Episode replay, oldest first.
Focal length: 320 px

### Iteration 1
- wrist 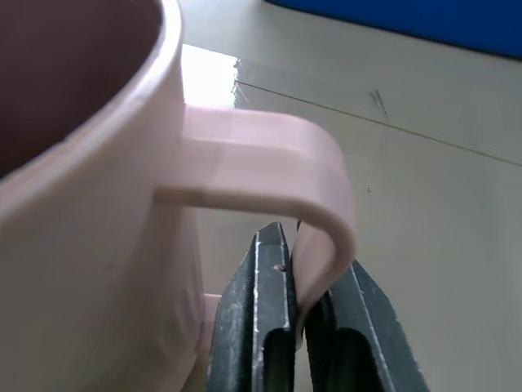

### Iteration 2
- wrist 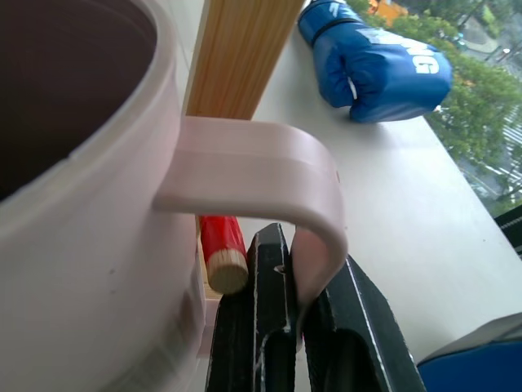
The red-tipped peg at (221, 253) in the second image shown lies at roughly 7.2 centimetres from the camera.
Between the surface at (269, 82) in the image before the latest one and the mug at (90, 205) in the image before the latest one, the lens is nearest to the mug at (90, 205) in the image before the latest one.
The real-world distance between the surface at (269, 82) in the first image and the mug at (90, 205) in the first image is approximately 16.4 centimetres.
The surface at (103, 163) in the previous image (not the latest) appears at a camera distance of 4.2 centimetres.
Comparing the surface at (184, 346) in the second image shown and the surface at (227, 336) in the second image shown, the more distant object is the surface at (184, 346) in the second image shown.
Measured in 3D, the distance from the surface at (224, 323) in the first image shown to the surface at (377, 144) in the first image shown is 13.7 centimetres.
